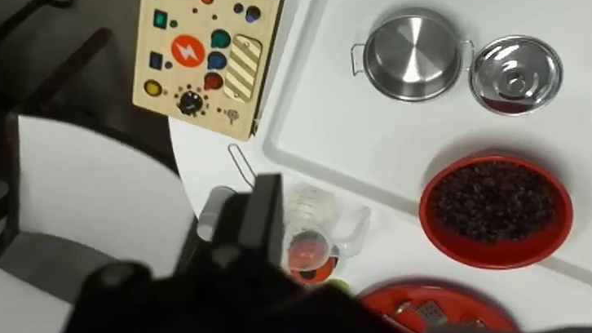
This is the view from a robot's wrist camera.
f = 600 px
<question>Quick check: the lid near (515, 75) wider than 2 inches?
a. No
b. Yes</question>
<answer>b</answer>
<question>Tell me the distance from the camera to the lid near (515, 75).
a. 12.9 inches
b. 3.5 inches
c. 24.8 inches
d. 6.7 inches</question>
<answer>c</answer>
